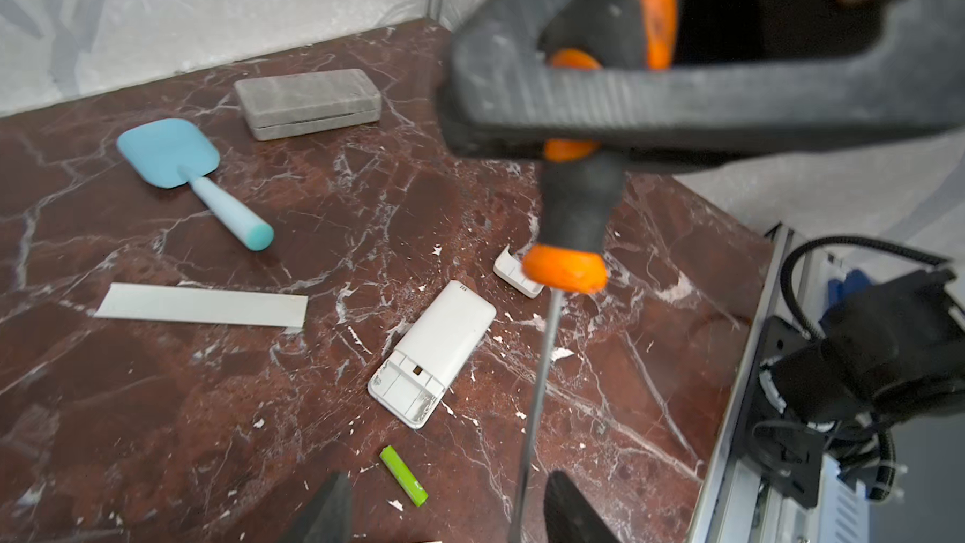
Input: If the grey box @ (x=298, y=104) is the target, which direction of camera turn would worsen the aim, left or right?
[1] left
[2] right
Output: 2
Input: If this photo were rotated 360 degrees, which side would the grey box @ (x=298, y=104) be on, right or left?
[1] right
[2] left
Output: 2
